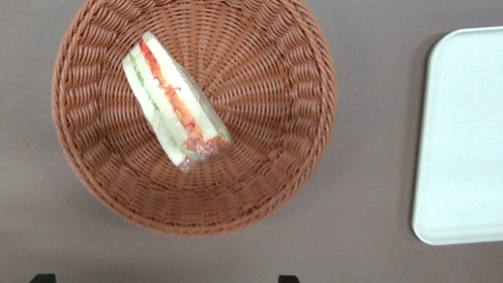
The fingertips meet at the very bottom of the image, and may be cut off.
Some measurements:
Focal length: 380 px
sideways and vertical correction to aim the gripper at the basket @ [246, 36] in centimeters? Answer in a sentence. -> Before approaching the basket, the arm must first move 7 cm to the right and 14 cm up.
